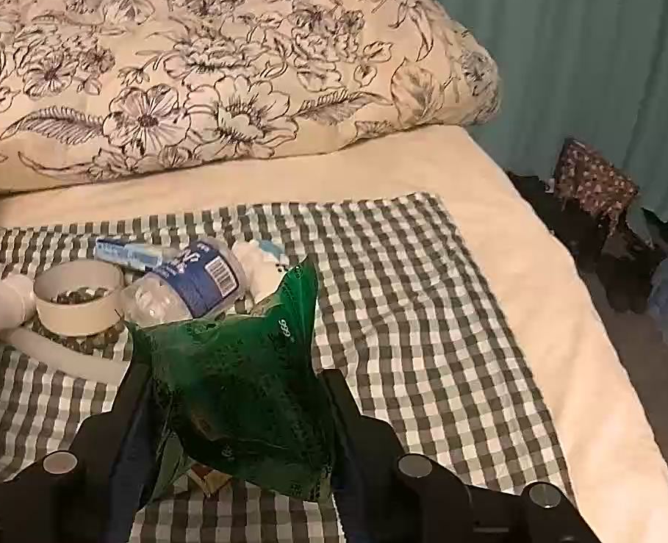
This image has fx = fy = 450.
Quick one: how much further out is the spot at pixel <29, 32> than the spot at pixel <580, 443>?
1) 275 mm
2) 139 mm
2) 139 mm
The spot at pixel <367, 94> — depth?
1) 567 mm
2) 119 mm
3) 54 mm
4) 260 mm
1) 567 mm
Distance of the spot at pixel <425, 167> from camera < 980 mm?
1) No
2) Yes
2) Yes
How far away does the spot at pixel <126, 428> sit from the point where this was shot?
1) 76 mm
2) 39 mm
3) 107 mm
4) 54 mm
1) 76 mm
